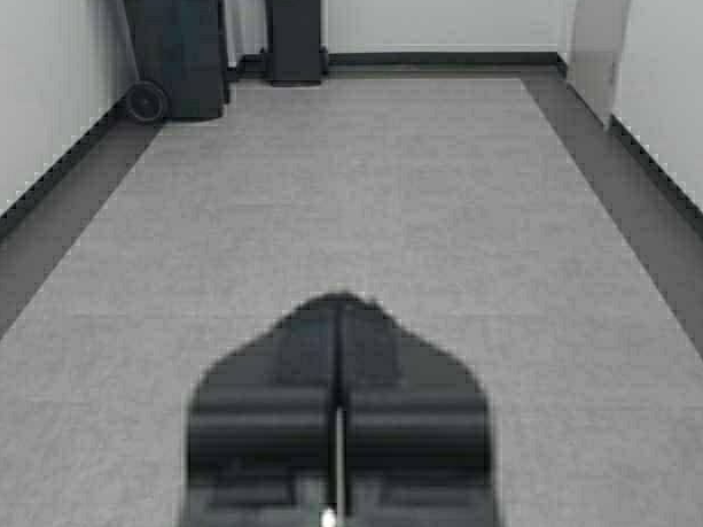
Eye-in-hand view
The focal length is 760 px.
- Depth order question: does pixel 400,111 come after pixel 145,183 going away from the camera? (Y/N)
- Y
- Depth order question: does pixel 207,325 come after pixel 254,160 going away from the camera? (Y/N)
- N
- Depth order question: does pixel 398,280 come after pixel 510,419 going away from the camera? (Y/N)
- Y
